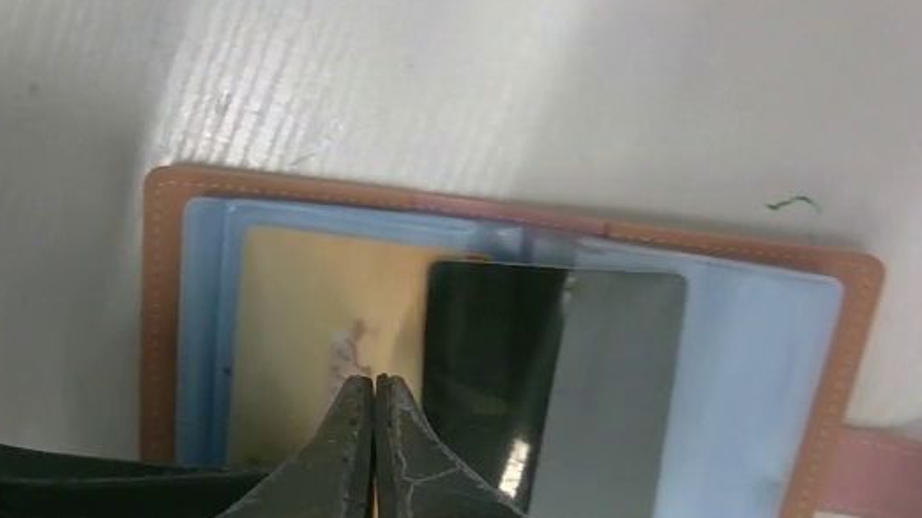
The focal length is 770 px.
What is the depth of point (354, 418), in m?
0.117
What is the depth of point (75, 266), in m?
0.180
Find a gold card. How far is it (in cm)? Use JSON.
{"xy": [331, 319], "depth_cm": 17.3}
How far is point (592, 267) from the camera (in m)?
0.165
